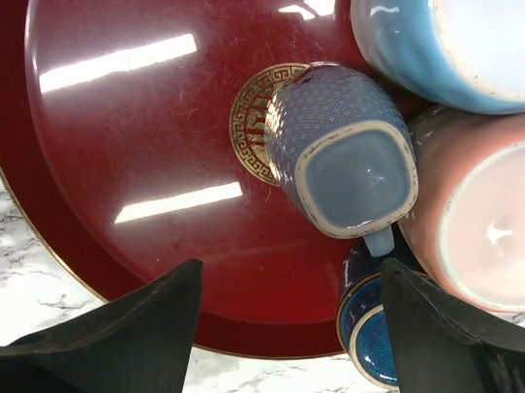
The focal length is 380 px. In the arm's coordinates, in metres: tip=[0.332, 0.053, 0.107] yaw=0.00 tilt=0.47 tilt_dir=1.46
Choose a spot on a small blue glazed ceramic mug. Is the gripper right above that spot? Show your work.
Small blue glazed ceramic mug: pixel (336, 134)
Where the gripper would land: (286, 193)
Gap right in the picture ≈ 0.017 m
Gap up in the picture ≈ 0.052 m
Picture right, in the arm's axes = (cos(yaw), sin(yaw)) = (cos(0.00), sin(0.00)) = (1.000, 0.000)
Picture up, in the arm's axes = (-sin(yaw), cos(yaw)) = (0.000, 1.000)
Move = gap right × picture right + gap up × picture up = 0.017 × (1.000, 0.000) + 0.052 × (0.000, 1.000) = (0.017, 0.052) m
Target = tip + move = (0.332, 0.053) + (0.017, 0.052) = (0.349, 0.105) m
Length of the move = √(0.017² + 0.052²) = 0.055 m
Lined up (within 0.02 m)? 0.055 ≥ 0.02, so no
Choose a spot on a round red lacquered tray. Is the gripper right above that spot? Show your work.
Round red lacquered tray: pixel (134, 165)
Where the gripper would land: (286, 193)
Gap right in the picture ≈ -0.087 m
Gap up in the picture ≈ 0.020 m
Picture right, in the arm's axes = (cos(yaw), sin(yaw)) = (cos(0.00), sin(0.00)) = (1.000, 0.000)
Picture up, in the arm's axes = (-sin(yaw), cos(yaw)) = (0.000, 1.000)
Move = gap right × picture right + gap up × picture up = -0.087 × (1.000, 0.000) + 0.020 × (0.000, 1.000) = (-0.087, 0.020) m
Target = tip + move = (0.332, 0.053) + (-0.087, 0.020) = (0.245, 0.073) m
Length of the move = √((-0.087)² + 0.020²) = 0.089 m
Lined up (within 0.02 m)? 0.089 ≥ 0.02, so no
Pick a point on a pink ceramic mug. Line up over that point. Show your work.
Pink ceramic mug: pixel (509, 225)
Where the gripper would land: (286, 193)
Gap right in the picture ≈ 0.083 m
Gap up in the picture ≈ 0.017 m (measured parallel to the ground, though from here the point appears below the landing spot)
Picture right, in the arm's axes = (cos(yaw), sin(yaw)) = (cos(0.00), sin(0.00)) = (1.000, 0.000)
Picture up, in the arm's axes = (-sin(yaw), cos(yaw)) = (0.000, 1.000)
Move = gap right × picture right + gap up × picture up = 0.083 × (1.000, 0.000) + 0.017 × (0.000, 1.000) = (0.083, 0.017) m
Target = tip + move = (0.332, 0.053) + (0.083, 0.017) = (0.415, 0.070) m
Length of the move = √(0.083² + 0.017²) = 0.085 m
Already lined up (within 0.02 m)? 0.085 ≥ 0.02, so no
